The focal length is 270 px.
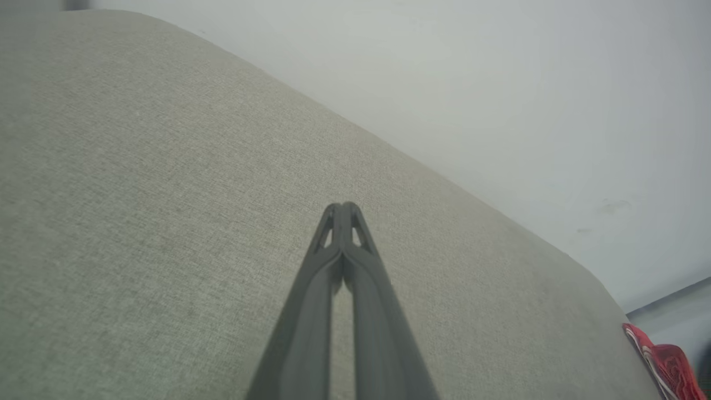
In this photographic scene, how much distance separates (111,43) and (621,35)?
832mm

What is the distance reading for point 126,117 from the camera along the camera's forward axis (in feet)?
0.730

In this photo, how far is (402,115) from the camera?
2.132ft

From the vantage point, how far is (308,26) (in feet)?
1.862

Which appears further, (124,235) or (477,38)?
(477,38)

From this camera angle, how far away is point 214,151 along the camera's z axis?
0.805ft

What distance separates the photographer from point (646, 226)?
739 millimetres

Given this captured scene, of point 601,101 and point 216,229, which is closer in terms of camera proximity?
point 216,229

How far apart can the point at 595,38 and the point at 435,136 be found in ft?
1.180

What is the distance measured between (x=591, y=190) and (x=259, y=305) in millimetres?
865

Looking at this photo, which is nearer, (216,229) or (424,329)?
(216,229)

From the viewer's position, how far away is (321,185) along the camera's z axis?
0.288 m

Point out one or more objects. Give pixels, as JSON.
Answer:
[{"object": "garment", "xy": [664, 361]}]

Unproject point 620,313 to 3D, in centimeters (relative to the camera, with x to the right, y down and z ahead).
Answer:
(53.3, 24.7, 51.8)

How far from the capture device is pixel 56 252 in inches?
5.55

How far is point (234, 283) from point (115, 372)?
0.072 metres

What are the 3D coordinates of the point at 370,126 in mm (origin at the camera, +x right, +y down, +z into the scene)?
(36, -161, 675)

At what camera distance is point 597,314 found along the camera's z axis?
1.435ft
